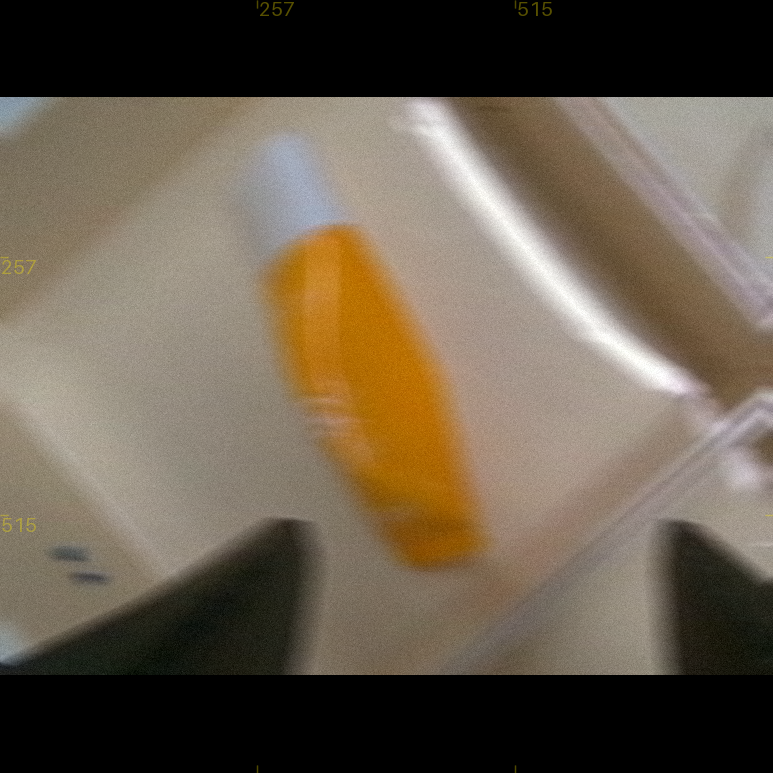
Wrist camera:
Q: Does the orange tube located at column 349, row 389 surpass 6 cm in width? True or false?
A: False
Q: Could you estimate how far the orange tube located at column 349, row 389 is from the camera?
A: 23.9 cm
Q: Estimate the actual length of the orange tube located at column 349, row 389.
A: 11.4 cm
